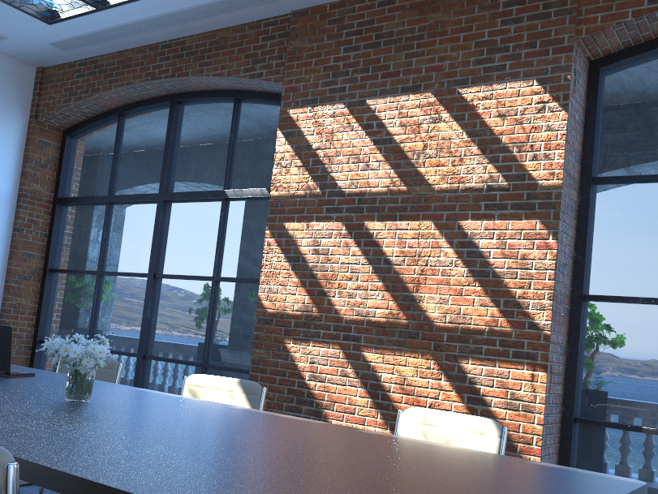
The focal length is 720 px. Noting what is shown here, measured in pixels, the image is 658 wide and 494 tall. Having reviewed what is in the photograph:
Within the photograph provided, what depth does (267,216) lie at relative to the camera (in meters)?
6.68

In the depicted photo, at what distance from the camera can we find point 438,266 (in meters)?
5.10

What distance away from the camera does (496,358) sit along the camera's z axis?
475cm

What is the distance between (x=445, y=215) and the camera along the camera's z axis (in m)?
5.15

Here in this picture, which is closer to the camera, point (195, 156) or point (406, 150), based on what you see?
point (406, 150)

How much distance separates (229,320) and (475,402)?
2.76m

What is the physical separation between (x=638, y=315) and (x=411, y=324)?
1.49m

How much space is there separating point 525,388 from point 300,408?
5.83ft

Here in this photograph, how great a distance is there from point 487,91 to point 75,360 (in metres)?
3.41

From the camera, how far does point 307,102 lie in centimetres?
603

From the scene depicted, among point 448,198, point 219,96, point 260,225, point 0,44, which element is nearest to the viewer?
point 448,198

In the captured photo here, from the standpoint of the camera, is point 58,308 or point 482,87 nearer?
point 482,87

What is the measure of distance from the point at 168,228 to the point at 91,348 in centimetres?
445

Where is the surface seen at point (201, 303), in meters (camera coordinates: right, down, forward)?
(-1.24, 0.55, 6.96)

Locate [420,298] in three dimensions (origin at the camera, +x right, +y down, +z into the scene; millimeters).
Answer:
(653, 366, 5137)

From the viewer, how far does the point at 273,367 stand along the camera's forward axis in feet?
18.8

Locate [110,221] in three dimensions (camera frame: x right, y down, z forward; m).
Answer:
(-2.42, -0.28, 7.92)

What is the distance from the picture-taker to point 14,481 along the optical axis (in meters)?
1.27

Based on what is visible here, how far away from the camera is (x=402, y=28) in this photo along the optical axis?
5627 millimetres

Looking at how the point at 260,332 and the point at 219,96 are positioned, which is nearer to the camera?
the point at 260,332

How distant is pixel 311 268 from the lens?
5711 mm

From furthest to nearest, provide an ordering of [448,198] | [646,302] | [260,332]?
1. [260,332]
2. [448,198]
3. [646,302]

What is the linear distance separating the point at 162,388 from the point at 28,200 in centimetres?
285
